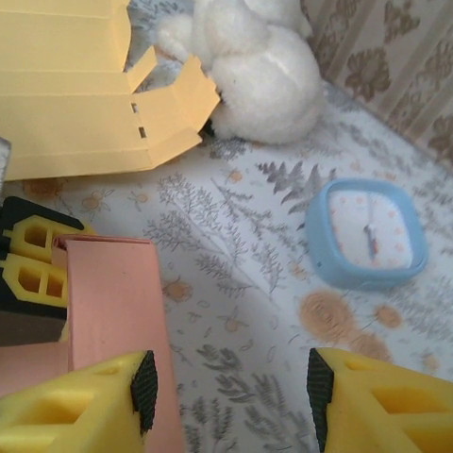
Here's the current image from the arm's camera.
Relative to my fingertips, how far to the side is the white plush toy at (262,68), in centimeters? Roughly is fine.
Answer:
3 to the right
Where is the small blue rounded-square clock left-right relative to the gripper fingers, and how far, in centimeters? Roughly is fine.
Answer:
11 to the right
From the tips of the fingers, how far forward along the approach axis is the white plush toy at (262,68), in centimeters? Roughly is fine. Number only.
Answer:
27
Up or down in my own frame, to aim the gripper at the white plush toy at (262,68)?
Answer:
up
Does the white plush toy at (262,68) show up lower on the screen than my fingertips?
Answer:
no
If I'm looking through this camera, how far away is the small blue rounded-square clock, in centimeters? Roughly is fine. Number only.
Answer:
30
